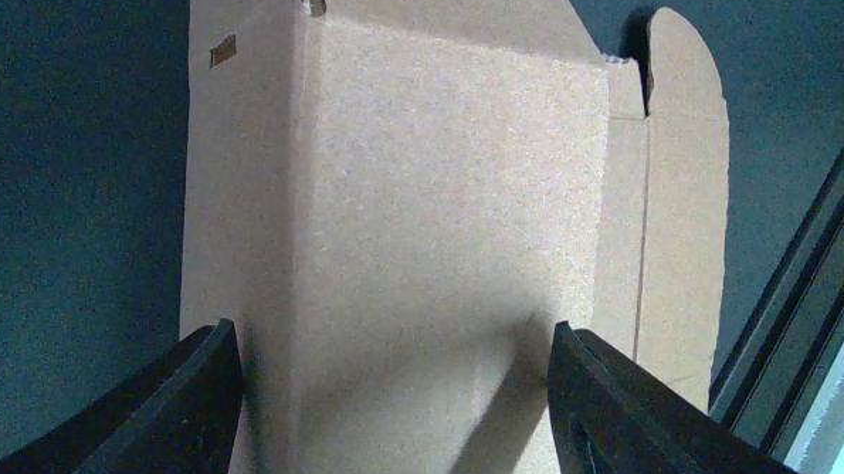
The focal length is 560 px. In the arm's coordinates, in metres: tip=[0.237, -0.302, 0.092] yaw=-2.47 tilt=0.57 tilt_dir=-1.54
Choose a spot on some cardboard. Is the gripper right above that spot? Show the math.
Cardboard: pixel (426, 163)
Going straight down, the gripper lands at: (394, 357)
Gap right in the image: about -0.002 m
Gap up in the image: about 0.033 m
Image right, in the arm's axes = (cos(yaw), sin(yaw)) = (cos(-2.47), sin(-2.47)) = (-0.783, -0.622)
Image up, in the arm's axes = (-sin(yaw), cos(yaw)) = (0.622, -0.783)
Move = gap right * image right + gap up * image up = -0.002 * (-0.783, -0.622) + 0.033 * (0.622, -0.783) = (0.022, -0.025) m
Target = tip + move = (0.237, -0.302) + (0.022, -0.025) = (0.259, -0.327) m
Length of the move = sqrt(0.022^2 + (-0.025)^2) = 0.033 m
Lined up (within 0.02 m)? 0.033 >= 0.02, so no
